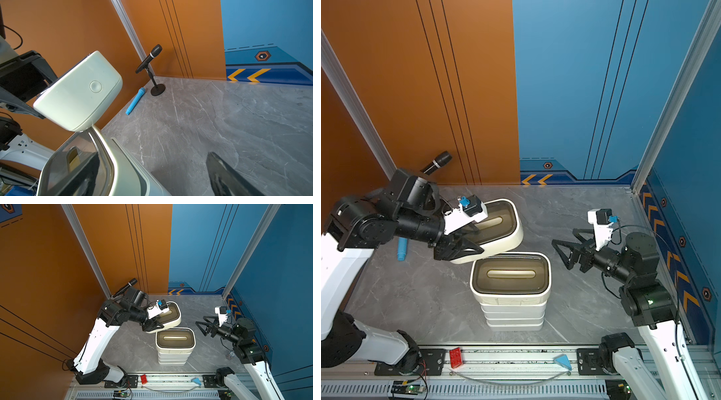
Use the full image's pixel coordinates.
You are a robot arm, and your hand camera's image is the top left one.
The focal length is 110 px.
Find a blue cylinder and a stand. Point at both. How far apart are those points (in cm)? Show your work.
Blue cylinder: pixel (135, 101), depth: about 81.1 cm
Stand: pixel (158, 90), depth: about 81.2 cm
Difference in the image plane: about 18.5 cm
Depth difference = 81.2 - 81.1 = 0.1 cm
Straight-line distance = sqrt(difference in the image plane^2 + depth difference^2) = sqrt(18.5^2 + 0.1^2) = 18.5 cm
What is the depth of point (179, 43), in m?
0.67
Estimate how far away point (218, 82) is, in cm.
61.6
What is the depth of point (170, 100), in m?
0.69
